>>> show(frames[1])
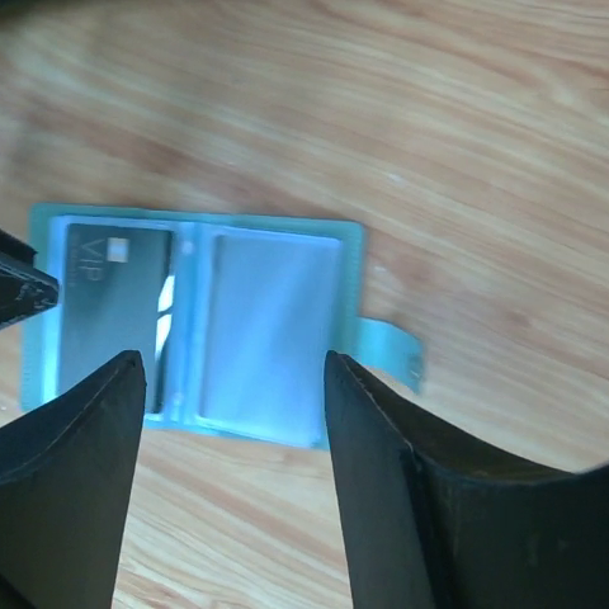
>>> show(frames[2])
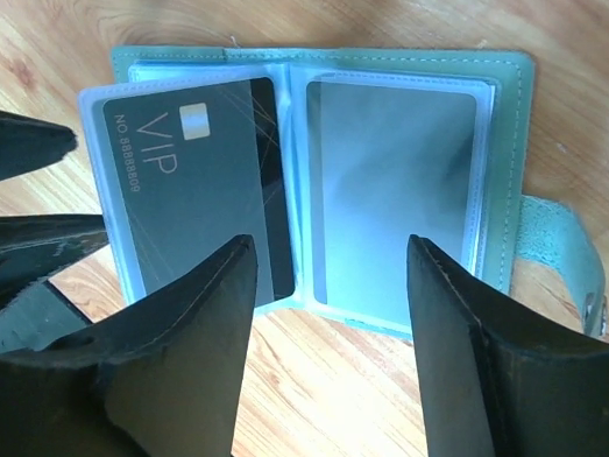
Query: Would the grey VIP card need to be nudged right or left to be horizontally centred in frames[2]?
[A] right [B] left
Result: [A] right
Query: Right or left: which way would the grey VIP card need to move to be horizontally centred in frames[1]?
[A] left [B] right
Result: [B] right
